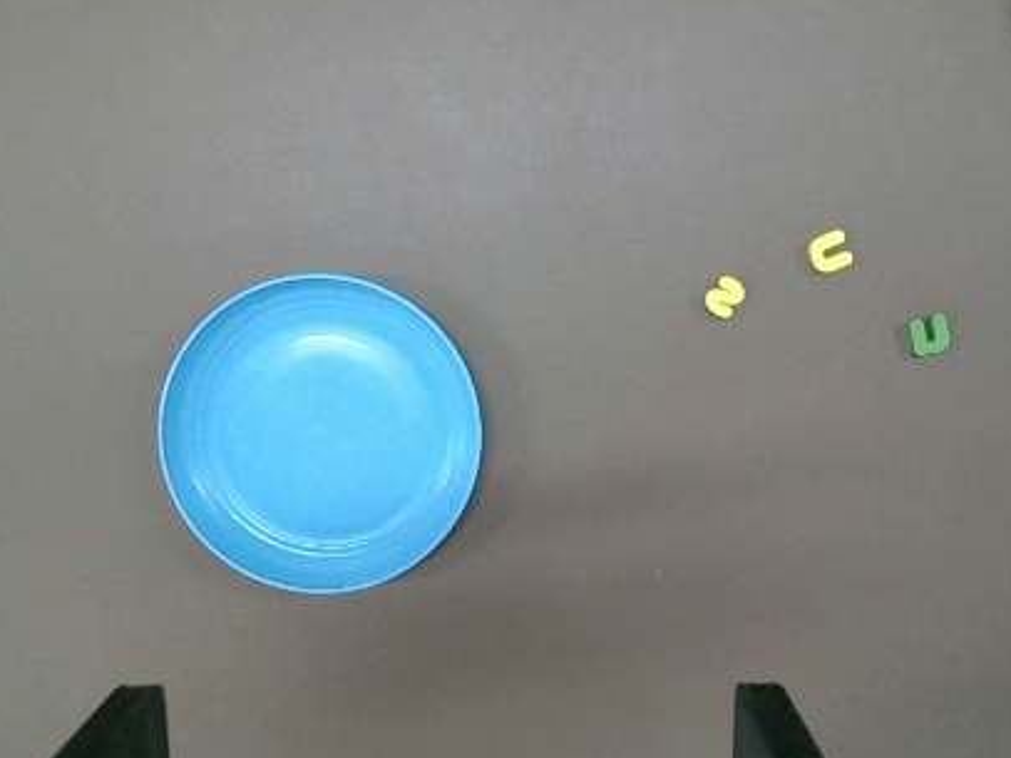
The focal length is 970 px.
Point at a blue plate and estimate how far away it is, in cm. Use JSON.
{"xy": [321, 436], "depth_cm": 60.7}
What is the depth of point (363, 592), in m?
0.62
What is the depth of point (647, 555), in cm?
62.1
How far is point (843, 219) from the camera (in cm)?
60.6
